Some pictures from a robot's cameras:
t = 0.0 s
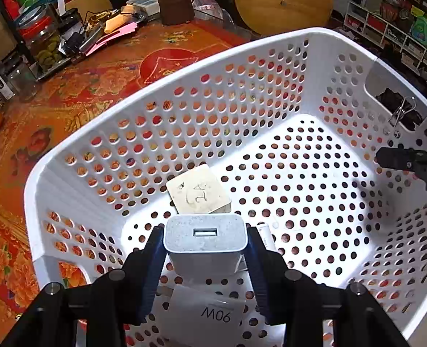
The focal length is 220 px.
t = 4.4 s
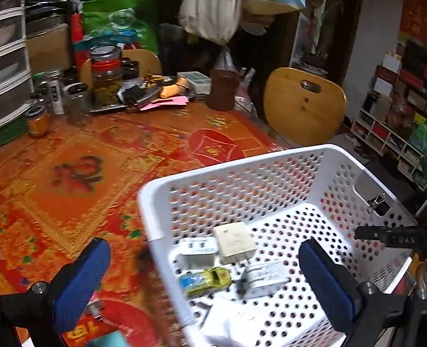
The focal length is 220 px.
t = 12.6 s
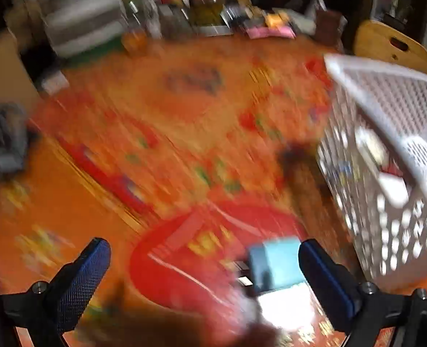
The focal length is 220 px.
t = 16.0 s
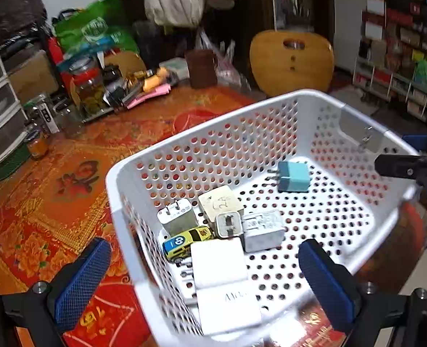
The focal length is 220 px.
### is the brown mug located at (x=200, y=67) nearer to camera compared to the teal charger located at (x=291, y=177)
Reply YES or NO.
NO

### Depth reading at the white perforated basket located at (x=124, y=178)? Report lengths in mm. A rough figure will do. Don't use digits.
Two hundred fifty-one millimetres

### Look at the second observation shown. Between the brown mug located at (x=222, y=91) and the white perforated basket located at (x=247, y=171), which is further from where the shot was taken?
The brown mug

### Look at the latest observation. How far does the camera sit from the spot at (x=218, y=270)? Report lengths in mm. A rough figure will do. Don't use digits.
Two hundred thirty-one millimetres

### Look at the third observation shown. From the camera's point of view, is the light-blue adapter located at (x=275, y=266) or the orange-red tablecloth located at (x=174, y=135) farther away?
The orange-red tablecloth

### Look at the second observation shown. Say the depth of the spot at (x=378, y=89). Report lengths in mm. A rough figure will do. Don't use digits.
Two thousand two hundred two millimetres

